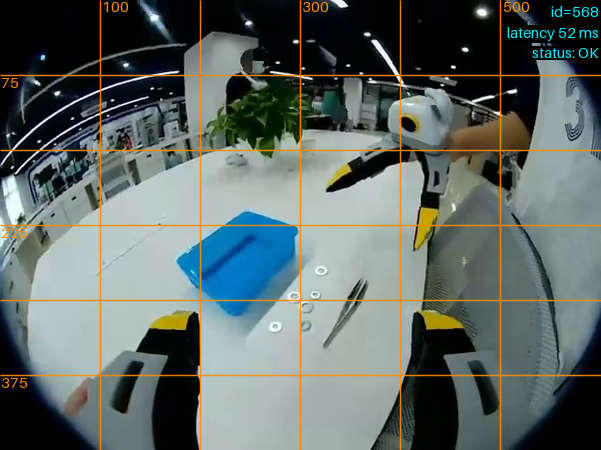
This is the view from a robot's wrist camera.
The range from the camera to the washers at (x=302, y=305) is 0.259 m.
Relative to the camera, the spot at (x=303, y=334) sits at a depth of 0.222 m.
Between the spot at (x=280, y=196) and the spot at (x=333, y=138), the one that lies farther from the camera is the spot at (x=333, y=138).
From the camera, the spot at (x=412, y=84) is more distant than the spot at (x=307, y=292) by 4.022 m.
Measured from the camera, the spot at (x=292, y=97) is 0.594 m away.
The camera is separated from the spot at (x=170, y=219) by 0.446 m.
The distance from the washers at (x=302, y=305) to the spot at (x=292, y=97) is 0.655 m.
